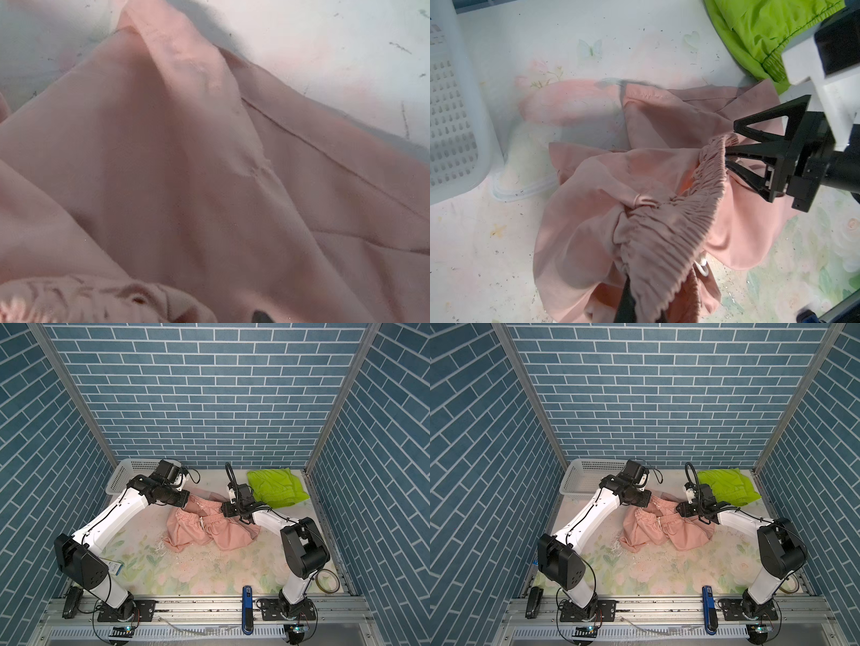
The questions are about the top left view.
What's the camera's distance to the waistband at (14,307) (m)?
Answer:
0.080m.
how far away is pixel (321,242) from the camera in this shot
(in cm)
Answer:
18.4cm.
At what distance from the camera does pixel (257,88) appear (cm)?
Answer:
20.2cm.
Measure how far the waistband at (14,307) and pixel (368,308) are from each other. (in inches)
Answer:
6.0in.
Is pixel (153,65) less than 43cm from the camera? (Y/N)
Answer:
Y.
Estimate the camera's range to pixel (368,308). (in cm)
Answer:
17.8cm.
